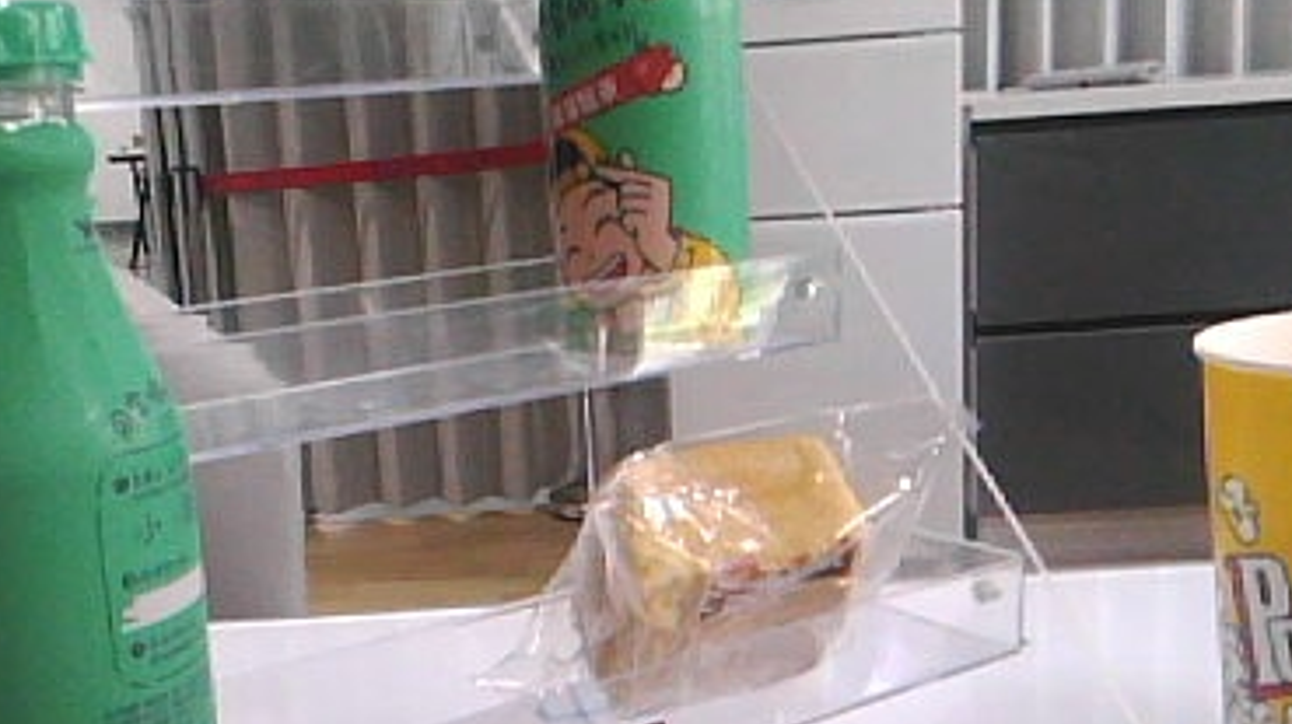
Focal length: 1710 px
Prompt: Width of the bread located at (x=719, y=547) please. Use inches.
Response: Roughly 3.1 inches.

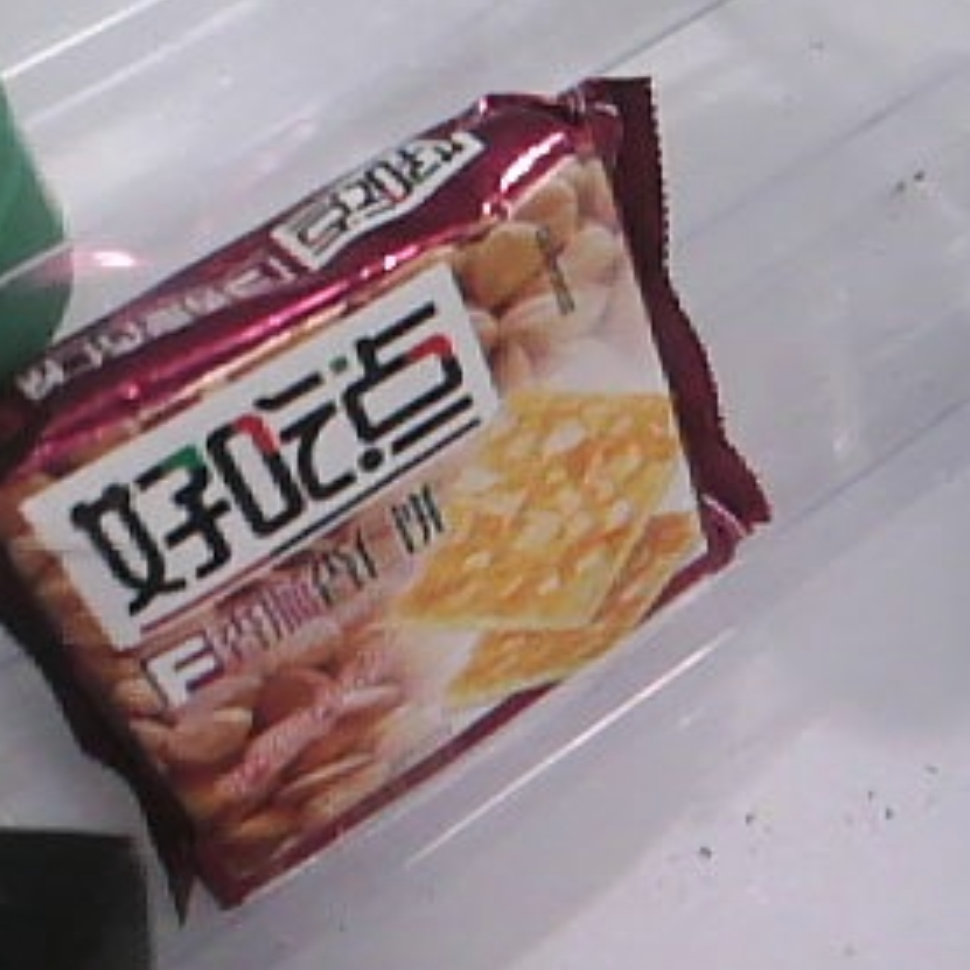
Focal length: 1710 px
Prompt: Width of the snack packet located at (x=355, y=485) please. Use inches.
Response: Roughly 5.2 inches.

